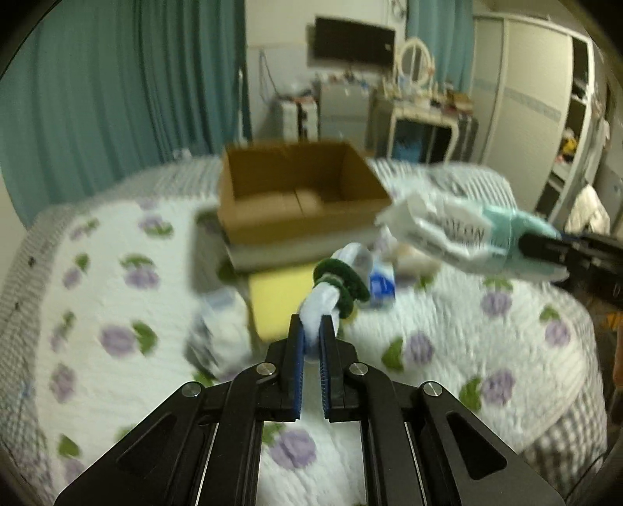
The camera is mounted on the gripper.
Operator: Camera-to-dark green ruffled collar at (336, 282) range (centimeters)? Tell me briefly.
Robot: That's 14.1 centimeters.
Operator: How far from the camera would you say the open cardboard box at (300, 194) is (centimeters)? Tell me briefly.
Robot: Estimated at 45.1 centimeters.
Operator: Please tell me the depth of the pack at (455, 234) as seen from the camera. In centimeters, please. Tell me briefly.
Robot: Estimated at 12.9 centimeters.
